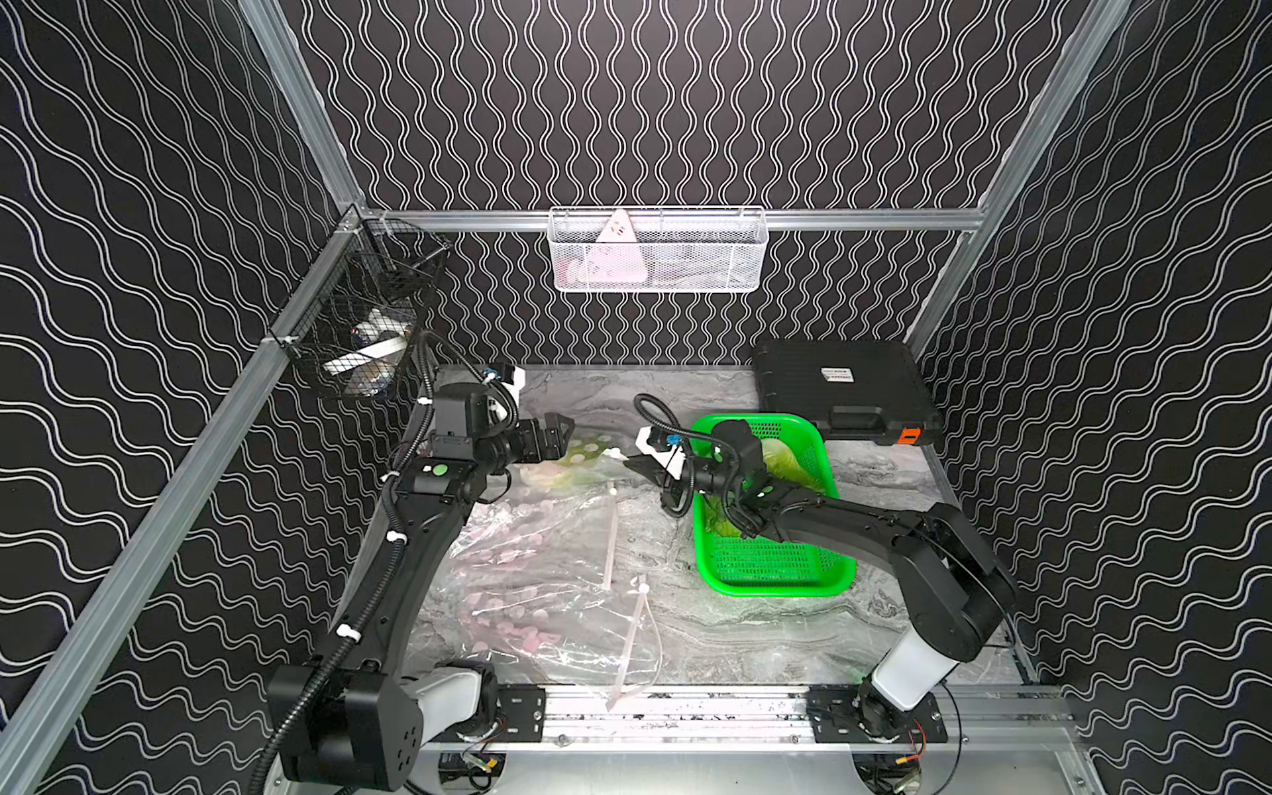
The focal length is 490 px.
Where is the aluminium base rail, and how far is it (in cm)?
(778, 711), 76.9 cm
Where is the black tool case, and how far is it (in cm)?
(874, 392), 109.0 cm
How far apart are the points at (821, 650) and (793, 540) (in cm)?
31.4
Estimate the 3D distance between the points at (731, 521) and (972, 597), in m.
0.29
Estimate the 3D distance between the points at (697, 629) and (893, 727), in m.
0.31
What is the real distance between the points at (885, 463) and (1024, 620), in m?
0.35
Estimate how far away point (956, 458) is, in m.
1.05
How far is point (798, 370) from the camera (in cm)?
111.9
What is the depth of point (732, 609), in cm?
86.3
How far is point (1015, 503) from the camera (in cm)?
86.9
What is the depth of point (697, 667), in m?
0.81
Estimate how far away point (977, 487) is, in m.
0.98
